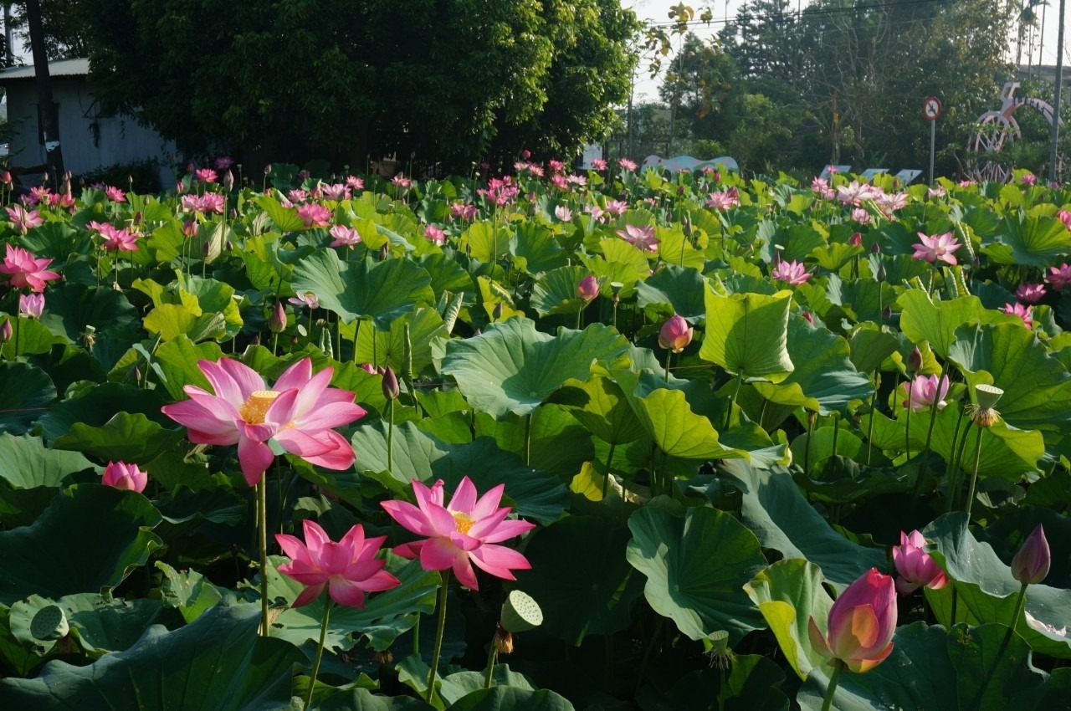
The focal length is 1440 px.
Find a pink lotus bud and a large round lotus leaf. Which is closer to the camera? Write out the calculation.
Pink lotus bud: pixel (859, 623), depth ≈ 157.0 cm
Large round lotus leaf: pixel (525, 363), depth ≈ 265.7 cm
Comparison: 157.0 < 265.7
Closer to the camera: pink lotus bud
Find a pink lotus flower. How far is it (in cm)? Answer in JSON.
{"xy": [268, 416], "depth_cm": 165.0}
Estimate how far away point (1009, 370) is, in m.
2.625
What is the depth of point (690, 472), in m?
2.347
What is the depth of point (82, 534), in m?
2.086
